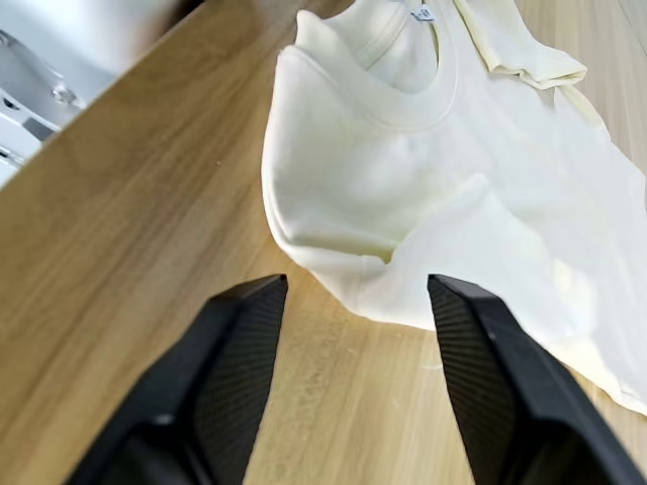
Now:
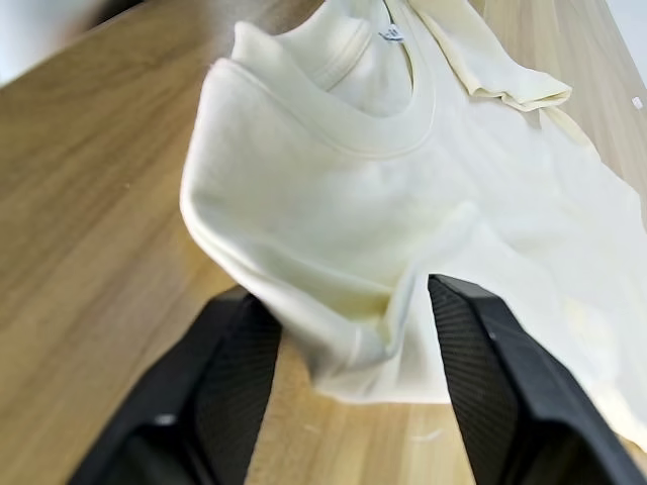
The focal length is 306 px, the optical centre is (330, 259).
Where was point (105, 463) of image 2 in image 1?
on the gripper
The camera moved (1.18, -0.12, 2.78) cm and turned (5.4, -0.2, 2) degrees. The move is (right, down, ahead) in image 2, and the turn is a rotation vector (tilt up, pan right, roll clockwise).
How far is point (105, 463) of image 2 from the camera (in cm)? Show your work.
Match in image 1: it moves with the camera, so can't triangulate
Estimated depth ≈ 4.7 cm
